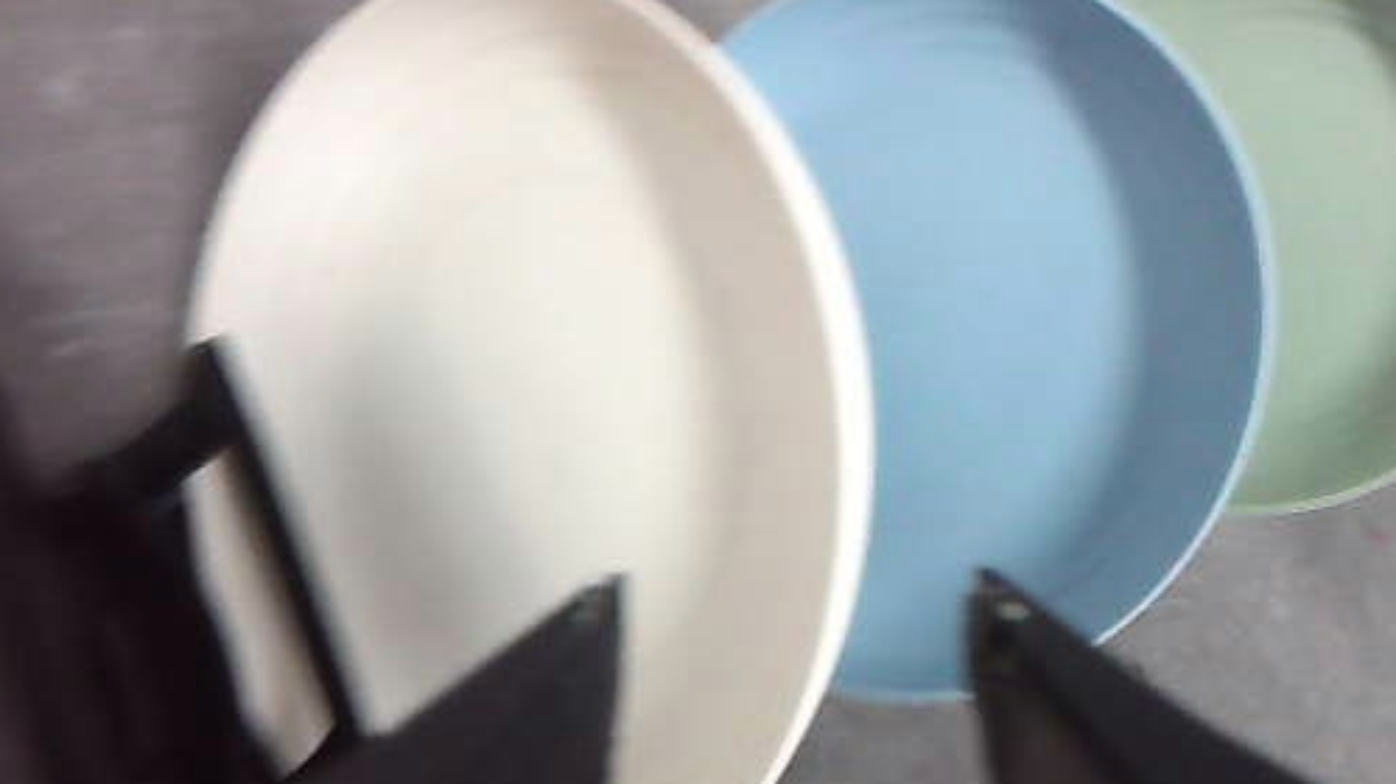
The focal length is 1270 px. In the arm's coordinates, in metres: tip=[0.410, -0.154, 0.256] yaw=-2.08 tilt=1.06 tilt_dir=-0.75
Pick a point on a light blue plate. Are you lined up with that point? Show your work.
Light blue plate: pixel (1042, 200)
Where the gripper would land, going straight down: below the picture
Error right in the picture ≈ 0.115 m
Error up in the picture ≈ 0.198 m
Picture right, in the arm's axes = (cos(yaw), sin(yaw)) = (cos(-2.08), sin(-2.08)) = (-0.487, -0.873)
Picture up, in the arm's axes = (-sin(yaw), cos(yaw)) = (0.873, -0.487)
Move = error right × picture right + error up × picture up = 0.115 × (-0.487, -0.873) + 0.198 × (0.873, -0.487) = (0.117, -0.197) m
New position = tip + move = (0.410, -0.154) + (0.117, -0.197) = (0.527, -0.351) m
Distance to move = √(0.117² + (-0.197)²) = 0.229 m
Lined up (within 0.02 m)? 0.229 ≥ 0.02, so no
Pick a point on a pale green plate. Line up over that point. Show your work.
Pale green plate: pixel (1383, 105)
Where the gripper would land, going straight down: below the picture
Error right in the picture ≈ 0.250 m
Error up in the picture ≈ 0.279 m
Picture right, in the arm's axes = (cos(yaw), sin(yaw)) = (cos(-2.08), sin(-2.08)) = (-0.487, -0.873)
Picture up, in the arm's axes = (-sin(yaw), cos(yaw)) = (0.873, -0.487)
Move = error right × picture right + error up × picture up = 0.250 × (-0.487, -0.873) + 0.279 × (0.873, -0.487) = (0.122, -0.354) m
New position = tip + move = (0.410, -0.154) + (0.122, -0.354) = (0.532, -0.508) m
Distance to move = √(0.122² + (-0.354)²) = 0.374 m
Lined up to begin with (within 0.02 m)? 0.374 ≥ 0.02, so no
